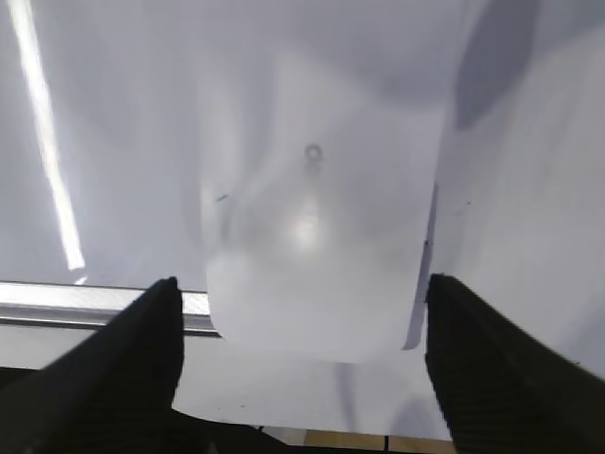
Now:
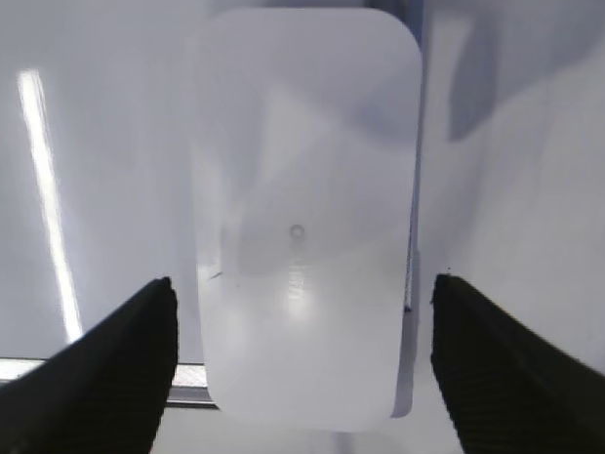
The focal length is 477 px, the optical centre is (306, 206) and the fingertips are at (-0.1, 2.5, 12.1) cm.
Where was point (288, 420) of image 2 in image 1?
[294, 350]
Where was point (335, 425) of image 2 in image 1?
[341, 356]
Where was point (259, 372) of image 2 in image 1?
[265, 304]
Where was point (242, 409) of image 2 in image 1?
[246, 339]
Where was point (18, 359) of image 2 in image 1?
[16, 283]
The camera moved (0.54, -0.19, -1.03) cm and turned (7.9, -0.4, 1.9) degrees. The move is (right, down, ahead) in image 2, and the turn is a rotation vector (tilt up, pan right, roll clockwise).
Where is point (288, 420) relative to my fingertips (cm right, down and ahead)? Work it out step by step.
Match in image 1: (294, 350)
Lens distortion: small
Corrected for the turn = (294, 350) rotated by (-7.9, 0.4, -1.9) degrees = (303, 426)
Parallax in x = 303 - 288 = 15 px
Pixels from centre = 303 - 306 = -3 px
Depth = (focal length × move right - pixels from centre × move ahead) / parallax = (477 × 0.54 - (-3) × (-1.03)) / 15 = (257.58 - 3.09) / 15 = 254.49 / 15 = 17.0 cm
Right of the camera = (x - centre x) × depth / focal length = (288 - 306) × 17.0 / 477 = -0.6 cm
Down from the camera = (y - centre y) × depth / focal length = (420 - 206) × 17.0 / 477 = 7.6 cm
Offset = (right, down, depth) - fingertips = (-0.6, 7.6, 17.0) - (-0.1, 2.5, 12.1) = (-0.5, 5.1, 4.9) cm
If I closed now, would that point be between the fingertips? no
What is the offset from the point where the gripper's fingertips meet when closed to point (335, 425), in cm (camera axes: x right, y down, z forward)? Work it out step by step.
Match in image 1: (341, 356)
Lens distortion: small
Corrected for the turn = (341, 356) rotated by (-7.9, 0.4, -1.9) degrees = (353, 431)
Parallax in x = 353 - 335 = 18 px
Pixels from centre = 353 - 306 = 47 px
Depth = (focal length × move right - pixels from centre × move ahead) / parallax = (477 × 0.54 - 47 × (-1.03)) / 18 = (257.58 - (-48.41)) / 18 = 305.99 / 18 = 17.0 cm
Right of the camera = (x - centre x) × depth / focal length = (335 - 306) × 17.0 / 477 = 1.0 cm
Down from the camera = (y - centre y) × depth / focal length = (425 - 206) × 17.0 / 477 = 7.8 cm
Offset = (right, down, depth) - fingertips = (1.0, 7.8, 17.0) - (-0.1, 2.5, 12.1) = (1.1, 5.3, 4.9) cm
If I closed now, would that point be between the fingertips? no
